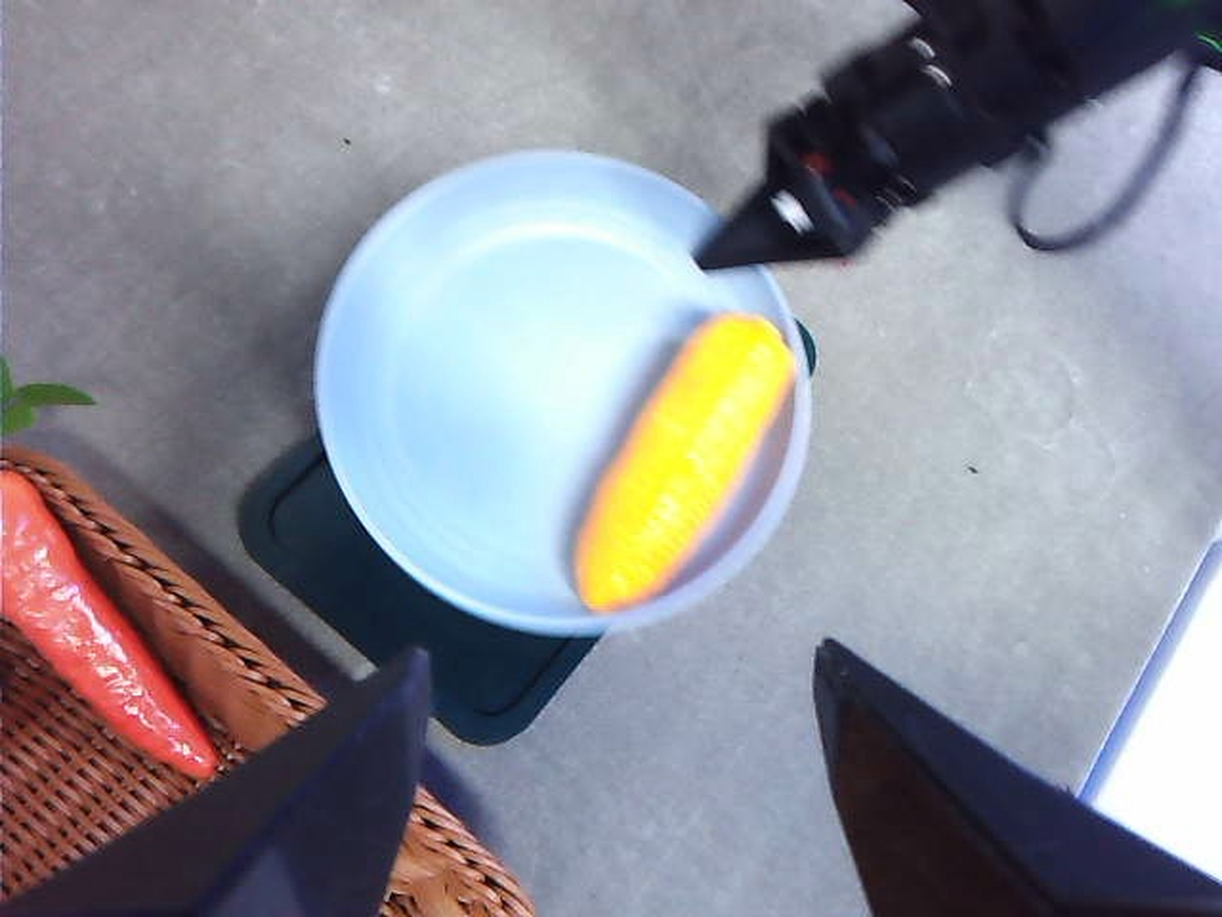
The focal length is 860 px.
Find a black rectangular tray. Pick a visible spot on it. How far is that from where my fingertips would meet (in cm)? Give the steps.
Where the fingertips would meet: pixel (632, 668), depth ≈ 12.3 cm
Black rectangular tray: pixel (325, 554), depth ≈ 39.7 cm
Ahead = object depth − fingertip depth = 39.7 − 12.3 = 27.4 cm
Right of the fingertips ≈ -13.8 cm
Down from the fingertips ≈ 1.4 cm
Total distance = √(ahead² + right² + down²) = √(27.4² + (-13.8)² + 1.4²) = 30.7 cm
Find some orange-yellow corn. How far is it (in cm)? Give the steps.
Pixel: (688, 459)
Edges: (588, 607), (773, 324)
Size in the image = √((773 − 588)² + (607 − 324)²) = 338 px
True size ≈ 15.0 cm
Distance from the camera = focal length × true size / size in the image = 860 × 15.0 / 338 = 38.2 cm
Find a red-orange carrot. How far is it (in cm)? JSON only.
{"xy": [86, 631], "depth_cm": 32.9}
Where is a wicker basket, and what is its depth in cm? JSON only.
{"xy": [115, 765], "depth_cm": 35.6}
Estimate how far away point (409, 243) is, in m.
0.392
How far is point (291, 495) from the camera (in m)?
0.403
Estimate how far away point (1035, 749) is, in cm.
43.1
